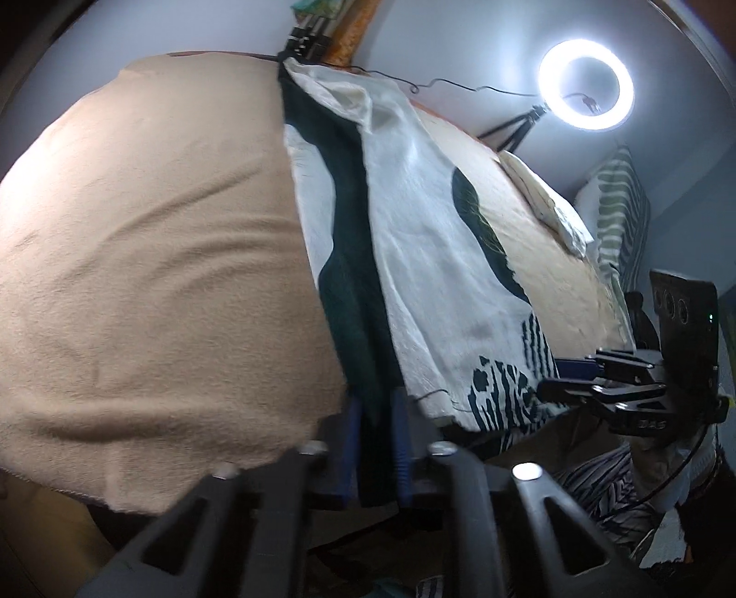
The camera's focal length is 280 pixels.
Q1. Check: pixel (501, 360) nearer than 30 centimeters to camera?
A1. Yes

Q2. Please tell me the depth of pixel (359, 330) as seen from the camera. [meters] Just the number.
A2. 0.141

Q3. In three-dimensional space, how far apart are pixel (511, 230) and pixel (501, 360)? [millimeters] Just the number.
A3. 222

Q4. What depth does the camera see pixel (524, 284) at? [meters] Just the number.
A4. 0.266

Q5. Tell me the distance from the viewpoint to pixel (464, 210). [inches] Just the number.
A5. 10.0

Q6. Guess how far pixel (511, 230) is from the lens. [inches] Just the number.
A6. 12.6

